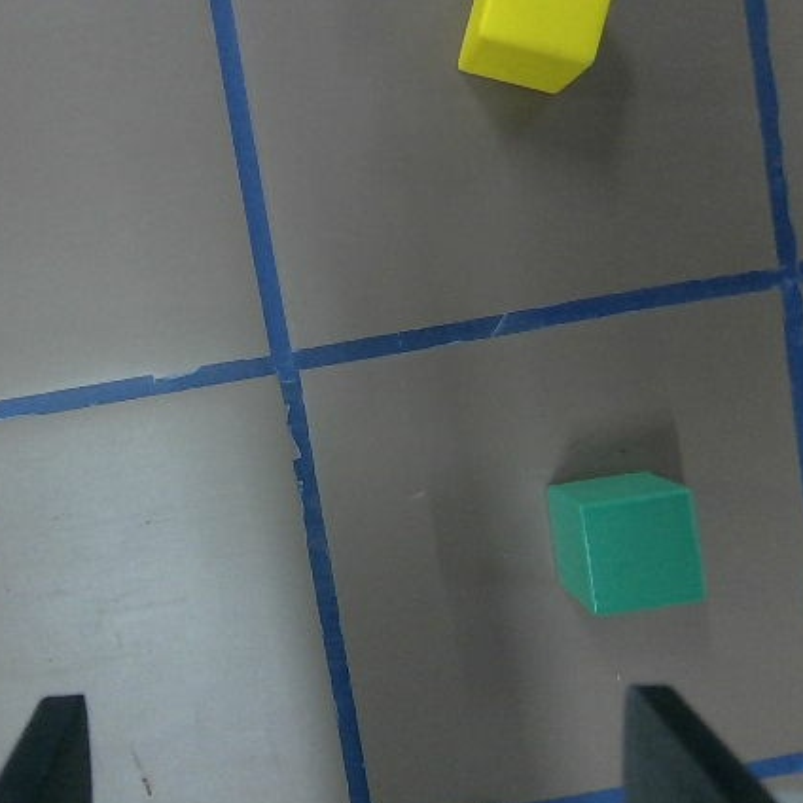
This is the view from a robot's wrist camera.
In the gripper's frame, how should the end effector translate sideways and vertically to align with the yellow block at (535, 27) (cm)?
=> 9 cm right, 18 cm up
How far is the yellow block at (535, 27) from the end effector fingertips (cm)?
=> roughly 30 cm
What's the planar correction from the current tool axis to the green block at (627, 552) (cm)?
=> 13 cm right, 3 cm down
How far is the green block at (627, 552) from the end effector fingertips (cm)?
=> roughly 25 cm
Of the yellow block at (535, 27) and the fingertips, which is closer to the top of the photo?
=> the yellow block at (535, 27)
